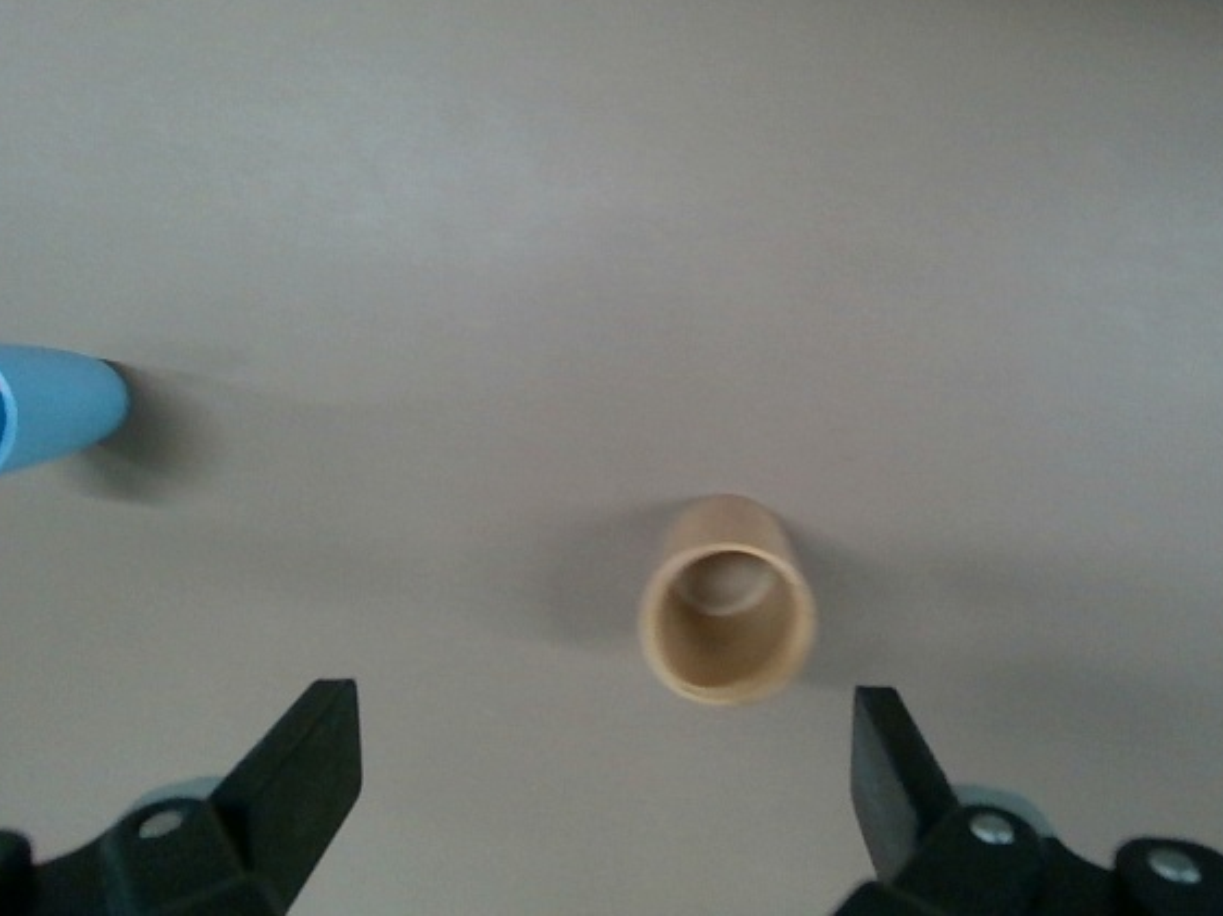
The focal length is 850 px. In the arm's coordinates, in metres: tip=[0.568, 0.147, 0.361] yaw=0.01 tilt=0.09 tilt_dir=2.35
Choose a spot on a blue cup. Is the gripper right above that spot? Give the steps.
Blue cup: pixel (42, 403)
Where the gripper would land: (683, 464)
Error right in the picture ≈ -0.338 m
Error up in the picture ≈ 0.047 m
Picture right, in the arm's axes = (cos(yaw), sin(yaw)) = (cos(0.01), sin(0.01)) = (1.000, 0.010)
Picture up, in the arm's axes = (-sin(yaw), cos(yaw)) = (-0.010, 1.000)
Move = error right × picture right + error up × picture up = -0.338 × (1.000, 0.010) + 0.047 × (-0.010, 1.000) = (-0.338, 0.044) m
Goal = tip + move = (0.568, 0.147) + (-0.338, 0.044) = (0.230, 0.191) m
Distance to move = √((-0.338)² + 0.044²) = 0.341 m
Lined up (within 0.02 m)? 0.341 ≥ 0.02, so no
